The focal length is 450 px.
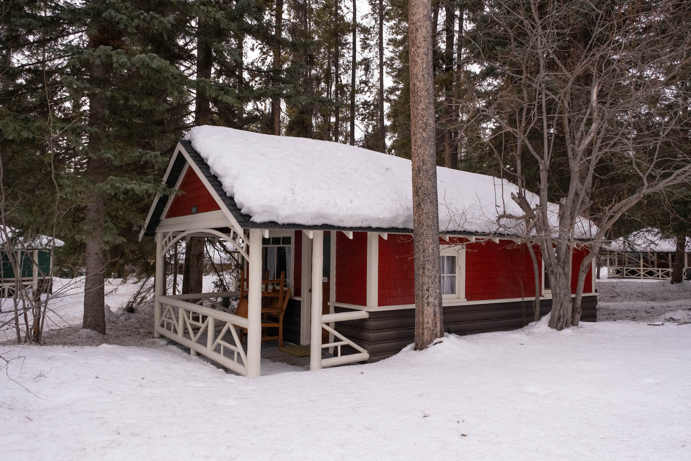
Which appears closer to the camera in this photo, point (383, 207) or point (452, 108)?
point (383, 207)

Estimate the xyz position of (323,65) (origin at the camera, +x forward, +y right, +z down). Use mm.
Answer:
(22938, -1127, -8461)

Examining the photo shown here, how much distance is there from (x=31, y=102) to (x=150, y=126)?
2181 mm

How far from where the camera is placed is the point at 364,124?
2550 cm

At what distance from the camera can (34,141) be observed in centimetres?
872

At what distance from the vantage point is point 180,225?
30.0 ft

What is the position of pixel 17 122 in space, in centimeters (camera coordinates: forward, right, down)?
(773, -566, -187)

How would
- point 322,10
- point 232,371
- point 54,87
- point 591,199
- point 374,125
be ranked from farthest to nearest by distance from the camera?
point 374,125 > point 322,10 > point 591,199 > point 54,87 > point 232,371

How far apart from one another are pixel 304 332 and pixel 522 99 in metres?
8.31

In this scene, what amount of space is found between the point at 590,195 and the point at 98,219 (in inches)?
445

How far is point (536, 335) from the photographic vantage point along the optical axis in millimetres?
8867

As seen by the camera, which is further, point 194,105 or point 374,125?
point 374,125

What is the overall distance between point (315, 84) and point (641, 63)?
15577 mm

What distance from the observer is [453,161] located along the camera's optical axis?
57.5 ft

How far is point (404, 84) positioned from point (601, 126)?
1039 cm

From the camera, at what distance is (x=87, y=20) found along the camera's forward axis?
8766mm

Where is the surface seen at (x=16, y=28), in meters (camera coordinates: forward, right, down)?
(8.91, -6.55, -4.02)

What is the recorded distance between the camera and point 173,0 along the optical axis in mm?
9516

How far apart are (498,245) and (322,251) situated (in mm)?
4769

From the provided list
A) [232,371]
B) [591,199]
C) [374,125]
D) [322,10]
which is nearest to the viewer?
[232,371]

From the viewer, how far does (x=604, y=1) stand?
10.6m

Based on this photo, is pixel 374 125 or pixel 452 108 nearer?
pixel 452 108

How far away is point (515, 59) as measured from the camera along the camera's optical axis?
931 cm
